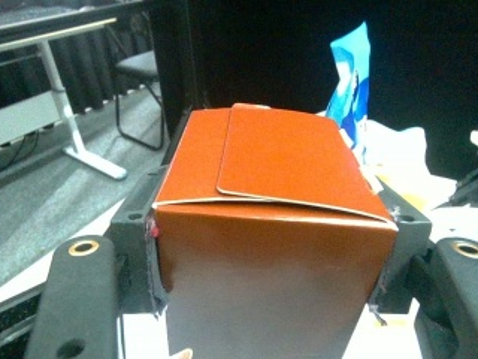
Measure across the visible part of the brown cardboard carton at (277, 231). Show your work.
Actual size ≈ 5.3 cm
Endpoints: (160, 233), (395, 230)
Size in the image = √((395 − 160)² + (233 − 230)²) = 235 px
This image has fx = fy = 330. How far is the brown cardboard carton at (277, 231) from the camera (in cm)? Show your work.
Depth = focal length × actual size ÷ size in the image = 330 × 5.3 ÷ 235 = 7.4 cm
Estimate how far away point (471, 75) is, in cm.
98.8
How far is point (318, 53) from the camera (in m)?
1.229
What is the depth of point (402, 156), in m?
0.483
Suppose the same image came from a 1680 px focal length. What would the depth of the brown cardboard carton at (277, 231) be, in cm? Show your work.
Depth = focal length × actual size ÷ size in the image = 1680 × 5.3 ÷ 235 = 37.9 cm
